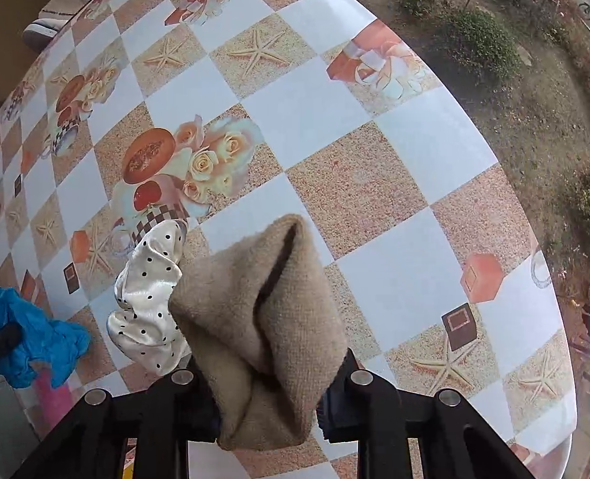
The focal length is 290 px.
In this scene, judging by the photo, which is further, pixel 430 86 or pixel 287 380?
pixel 430 86

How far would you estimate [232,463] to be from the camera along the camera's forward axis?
174 millimetres

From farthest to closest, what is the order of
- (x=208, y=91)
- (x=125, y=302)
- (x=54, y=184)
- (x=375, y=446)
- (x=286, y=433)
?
(x=54, y=184)
(x=208, y=91)
(x=125, y=302)
(x=286, y=433)
(x=375, y=446)

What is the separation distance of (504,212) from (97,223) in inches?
11.92

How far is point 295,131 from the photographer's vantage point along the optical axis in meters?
0.178

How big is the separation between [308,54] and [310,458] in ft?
0.941

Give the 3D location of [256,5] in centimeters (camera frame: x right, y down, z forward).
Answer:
(-2.8, -20.0, 18.9)

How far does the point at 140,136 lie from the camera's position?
0.657 feet

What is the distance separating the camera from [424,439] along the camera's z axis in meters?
0.063

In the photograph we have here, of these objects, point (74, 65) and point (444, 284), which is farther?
point (74, 65)

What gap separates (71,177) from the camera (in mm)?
214

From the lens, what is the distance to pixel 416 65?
0.165 meters

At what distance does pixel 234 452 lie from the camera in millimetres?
174

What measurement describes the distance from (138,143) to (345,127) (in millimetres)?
158

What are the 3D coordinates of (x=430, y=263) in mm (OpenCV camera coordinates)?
(80, 14, 159)

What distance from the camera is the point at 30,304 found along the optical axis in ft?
0.459

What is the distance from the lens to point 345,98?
0.567 feet

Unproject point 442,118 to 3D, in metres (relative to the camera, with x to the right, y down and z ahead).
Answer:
(0.097, -0.078, 0.161)

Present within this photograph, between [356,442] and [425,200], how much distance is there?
0.163 m

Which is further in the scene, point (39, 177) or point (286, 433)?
point (39, 177)

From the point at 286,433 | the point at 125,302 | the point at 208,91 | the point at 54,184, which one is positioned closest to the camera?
the point at 286,433

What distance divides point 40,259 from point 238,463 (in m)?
0.274

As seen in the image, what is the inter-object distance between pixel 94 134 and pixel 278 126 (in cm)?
17.7
